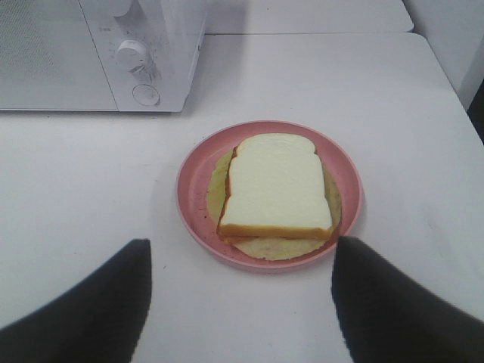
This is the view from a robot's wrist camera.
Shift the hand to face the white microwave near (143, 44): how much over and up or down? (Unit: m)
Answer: left: 0.111 m and up: 0.047 m
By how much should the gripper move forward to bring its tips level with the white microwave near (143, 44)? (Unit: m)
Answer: about 0.382 m
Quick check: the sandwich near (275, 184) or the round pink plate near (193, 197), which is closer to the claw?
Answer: the sandwich
